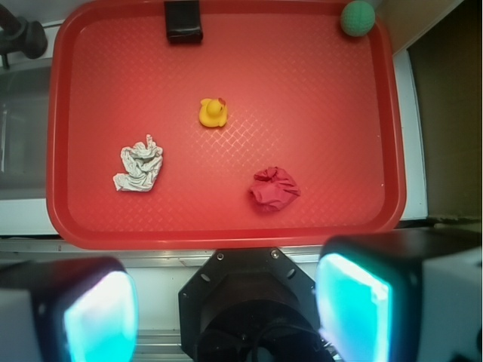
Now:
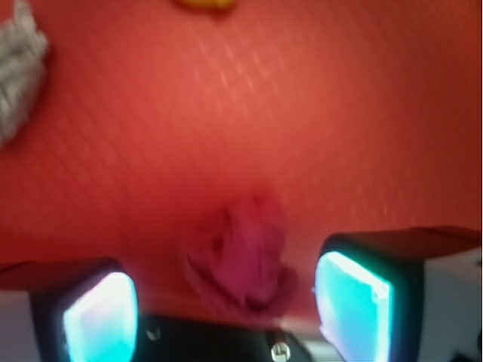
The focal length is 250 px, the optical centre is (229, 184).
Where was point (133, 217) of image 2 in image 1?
[202, 210]
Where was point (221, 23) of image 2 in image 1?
[222, 132]
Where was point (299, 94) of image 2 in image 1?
[256, 150]
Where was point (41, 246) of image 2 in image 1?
[164, 230]
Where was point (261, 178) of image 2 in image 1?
[249, 184]
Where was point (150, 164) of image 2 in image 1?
[206, 187]
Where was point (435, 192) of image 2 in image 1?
[327, 176]
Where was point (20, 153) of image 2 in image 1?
[153, 192]
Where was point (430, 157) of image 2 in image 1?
[319, 162]
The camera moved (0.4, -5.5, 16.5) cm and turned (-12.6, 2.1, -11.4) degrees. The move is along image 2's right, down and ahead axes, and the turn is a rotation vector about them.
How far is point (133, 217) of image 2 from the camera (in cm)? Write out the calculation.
In image 1: (202, 210)
Lens distortion: small
Without the rotation = (202, 210) rotated by (12.6, -2.1, 11.4) degrees = (193, 148)
Parallax in y = 148 - 217 = -69 px
Pixels from centre = 148 - 184 = -36 px
Depth = (focal length * move down - pixels from centre * move ahead) / parallax = (250 * (-5.5) - (-36) * 16.5) / (-69) = (-1375 - (-594)) / (-69) = -781 / (-69) = 11.3 cm
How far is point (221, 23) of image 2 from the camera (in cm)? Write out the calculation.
In image 1: (222, 132)
Lens distortion: too large to triangulate
Estimated depth ~ 10.0 cm
